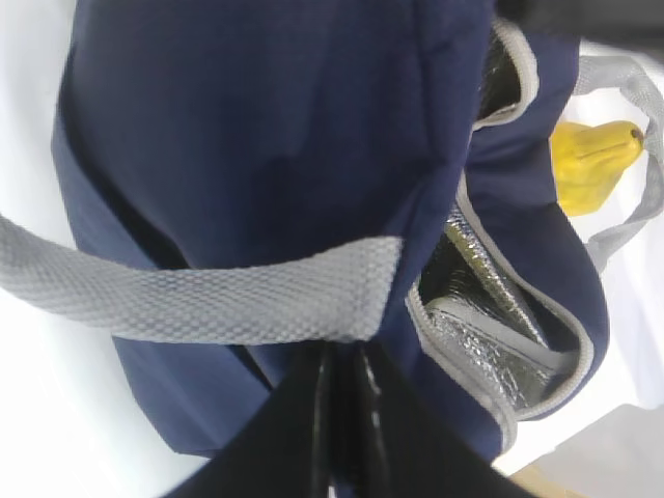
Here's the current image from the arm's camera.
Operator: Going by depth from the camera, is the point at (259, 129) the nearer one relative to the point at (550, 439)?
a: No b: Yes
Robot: b
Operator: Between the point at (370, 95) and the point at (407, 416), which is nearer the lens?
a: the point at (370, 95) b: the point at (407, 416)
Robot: b
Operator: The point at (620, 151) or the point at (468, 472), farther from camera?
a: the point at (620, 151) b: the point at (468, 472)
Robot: a
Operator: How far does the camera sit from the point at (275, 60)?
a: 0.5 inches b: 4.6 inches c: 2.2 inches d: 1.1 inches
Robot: b
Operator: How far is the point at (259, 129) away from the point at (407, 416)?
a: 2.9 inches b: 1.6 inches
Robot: a
